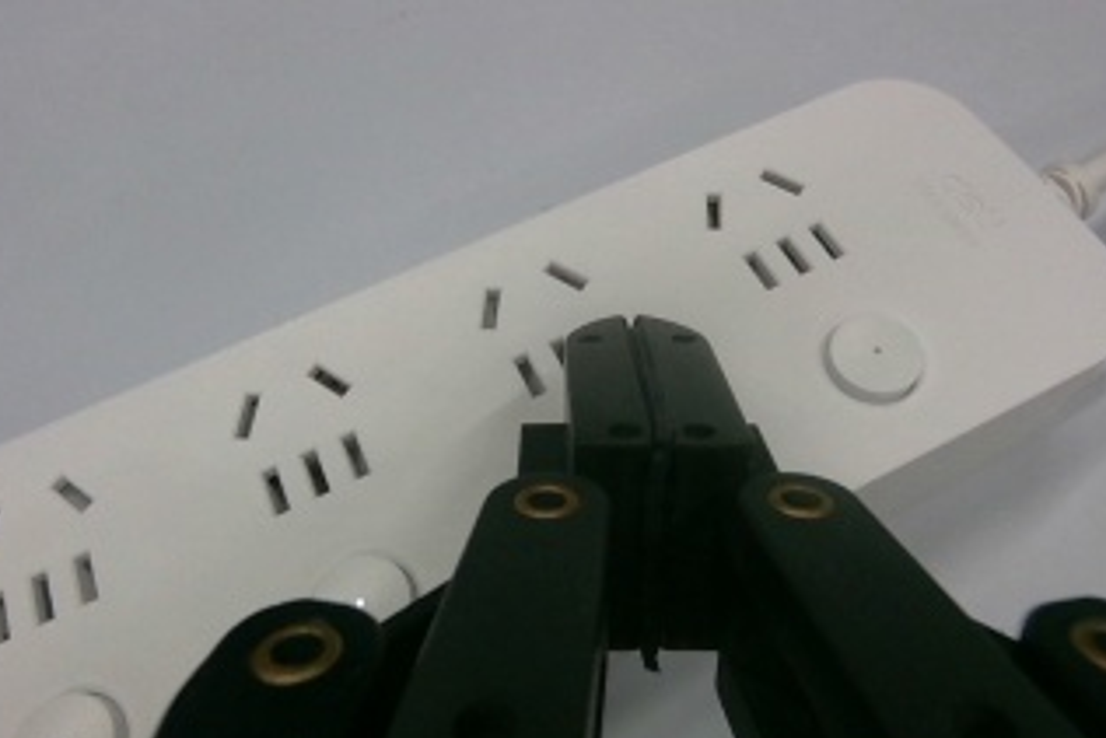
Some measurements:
Measured from the camera, the round button at pixel 873,348 is 11.8 cm away.
The round button at pixel 873,348 is approximately 1.4 cm in width.
The distance of the round button at pixel 873,348 from the white power strip at pixel 894,285 is about 1.4 cm.
Measured from the camera, the white power strip at pixel 894,285 is 12.5 cm away.
